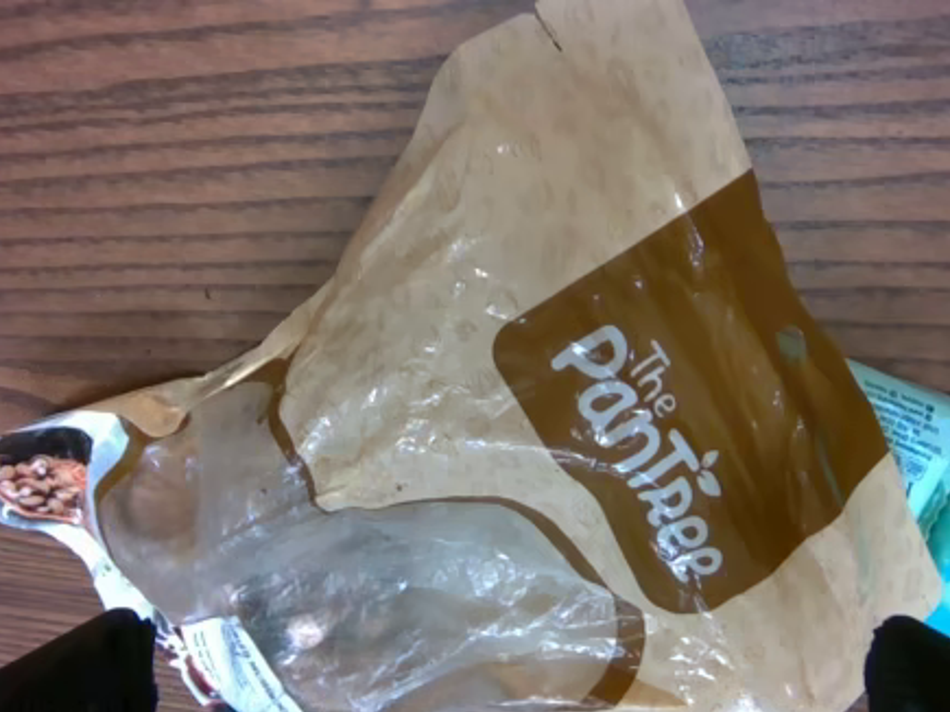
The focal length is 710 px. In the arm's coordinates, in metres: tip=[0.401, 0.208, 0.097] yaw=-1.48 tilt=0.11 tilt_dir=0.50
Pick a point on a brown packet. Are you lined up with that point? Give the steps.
Brown packet: at (527, 490)
Going straight down, the gripper lands at: (539, 492)
Offset right in the picture ≈ -0.002 m
Offset up in the picture ≈ -0.001 m
Picture right, in the arm's axes = (cos(yaw), sin(yaw)) = (cos(-1.48), sin(-1.48)) = (0.091, -0.996)
Picture up, in the arm's axes = (-sin(yaw), cos(yaw)) = (0.996, 0.091)
Move = offset right × picture right + offset up × picture up = -0.002 × (0.091, -0.996) + (-0.001) × (0.996, 0.091) = (-0.001, 0.002) m
New position = tip + move = (0.401, 0.208) + (-0.001, 0.002) = (0.400, 0.210) m
Distance to move = √((-0.001)² + 0.002²) = 0.002 m
Lined up (within 0.02 m)? 0.002 < 0.02, so yes
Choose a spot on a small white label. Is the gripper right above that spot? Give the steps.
Small white label: at (226, 658)
Going straight down, the gripper lands at: (539, 492)
Offset right in the picture ≈ -0.083 m
Offset up in the picture ≈ -0.066 m
Picture right, in the arm's axes = (cos(yaw), sin(yaw)) = (cos(-1.48), sin(-1.48)) = (0.091, -0.996)
Picture up, in the arm's axes = (-sin(yaw), cos(yaw)) = (0.996, 0.091)
Move = offset right × picture right + offset up × picture up = -0.083 × (0.091, -0.996) + (-0.066) × (0.996, 0.091) = (-0.073, 0.077) m
New position = tip + move = (0.401, 0.208) + (-0.073, 0.077) = (0.328, 0.285) m
Distance to move = √((-0.073)² + 0.077²) = 0.106 m
Lined up (within 0.02 m)? 0.106 ≥ 0.02, so no
